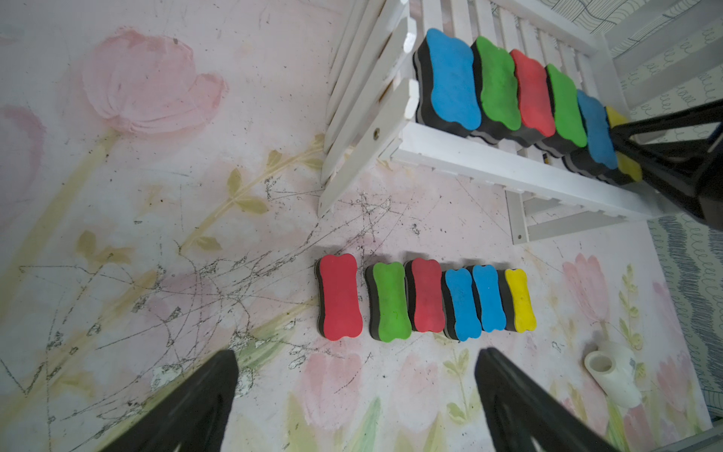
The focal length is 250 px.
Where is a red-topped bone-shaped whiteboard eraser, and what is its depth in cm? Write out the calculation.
Position in the image: (340, 314)
Opposite edges: (320, 299), (357, 295)
Span in the image = √((357 − 320)² + (299 − 295)²) = 37 px
Physical span ≈ 3.5 cm
Depth = focal length × physical span / span in the image = 250 × 3.5 / 37 = 23.6 cm
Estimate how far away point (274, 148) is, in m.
0.27
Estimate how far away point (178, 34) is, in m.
0.26
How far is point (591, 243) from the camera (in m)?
0.43
